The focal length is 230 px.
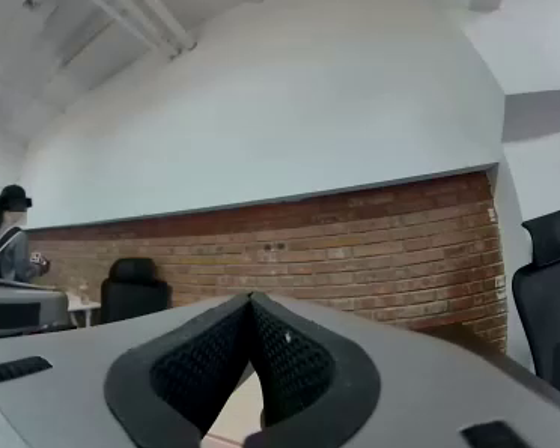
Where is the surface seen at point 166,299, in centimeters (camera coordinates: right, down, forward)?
(-67.2, 48.2, 126.5)

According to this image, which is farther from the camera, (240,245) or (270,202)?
(240,245)

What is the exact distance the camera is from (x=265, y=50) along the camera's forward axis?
45.80 inches

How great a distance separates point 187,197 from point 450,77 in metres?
1.525

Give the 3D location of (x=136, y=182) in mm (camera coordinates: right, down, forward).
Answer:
(-989, -262, 1354)

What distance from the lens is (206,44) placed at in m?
1.335

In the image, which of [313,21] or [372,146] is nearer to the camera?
[372,146]

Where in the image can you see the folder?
(231, 414)

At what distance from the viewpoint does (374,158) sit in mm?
933

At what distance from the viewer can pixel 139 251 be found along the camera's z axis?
1439 mm

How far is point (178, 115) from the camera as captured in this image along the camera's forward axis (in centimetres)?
131.1

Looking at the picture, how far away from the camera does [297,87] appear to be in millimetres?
1072

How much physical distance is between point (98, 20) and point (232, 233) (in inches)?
88.28

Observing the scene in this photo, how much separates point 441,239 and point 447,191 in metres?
0.222

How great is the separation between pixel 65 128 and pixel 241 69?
8.566 ft

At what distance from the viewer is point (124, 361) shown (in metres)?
0.050

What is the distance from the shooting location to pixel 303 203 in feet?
3.764
